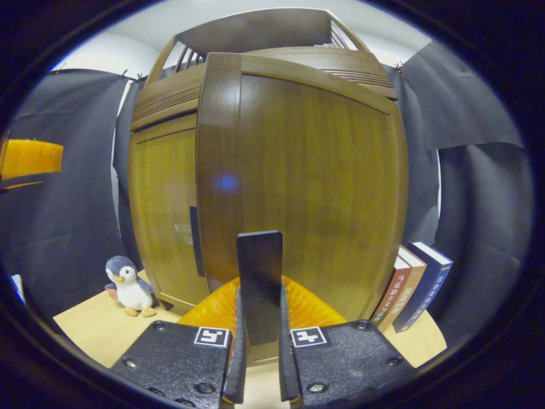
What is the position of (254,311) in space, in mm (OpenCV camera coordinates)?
(-12, 90, 113)

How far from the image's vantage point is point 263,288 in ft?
0.379

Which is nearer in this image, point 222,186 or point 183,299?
point 222,186

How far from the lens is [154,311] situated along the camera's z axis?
15.54 inches

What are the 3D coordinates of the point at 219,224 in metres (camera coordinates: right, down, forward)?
(-0.044, 0.018, 0.146)

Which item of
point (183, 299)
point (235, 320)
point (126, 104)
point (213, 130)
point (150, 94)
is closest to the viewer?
point (235, 320)

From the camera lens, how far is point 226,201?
147mm

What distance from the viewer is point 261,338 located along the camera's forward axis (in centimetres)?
11.7

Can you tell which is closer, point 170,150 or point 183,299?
point 170,150

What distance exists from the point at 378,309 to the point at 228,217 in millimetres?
400

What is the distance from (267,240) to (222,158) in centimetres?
8.2

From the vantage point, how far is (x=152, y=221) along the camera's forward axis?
1.055ft

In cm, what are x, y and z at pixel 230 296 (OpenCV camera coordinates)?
(-2.7, 6.9, 10.5)

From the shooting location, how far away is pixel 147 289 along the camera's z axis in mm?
398

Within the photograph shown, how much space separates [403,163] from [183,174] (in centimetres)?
35.8

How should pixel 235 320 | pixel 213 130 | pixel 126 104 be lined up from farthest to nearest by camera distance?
pixel 126 104, pixel 213 130, pixel 235 320

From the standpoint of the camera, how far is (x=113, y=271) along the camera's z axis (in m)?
0.328

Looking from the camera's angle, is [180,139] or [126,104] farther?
[126,104]

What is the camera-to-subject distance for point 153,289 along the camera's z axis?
1.283 feet

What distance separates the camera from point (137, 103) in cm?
27.9

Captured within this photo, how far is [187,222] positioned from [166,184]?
9.1 centimetres

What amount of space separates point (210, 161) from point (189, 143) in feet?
0.599

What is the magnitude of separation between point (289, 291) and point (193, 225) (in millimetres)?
201
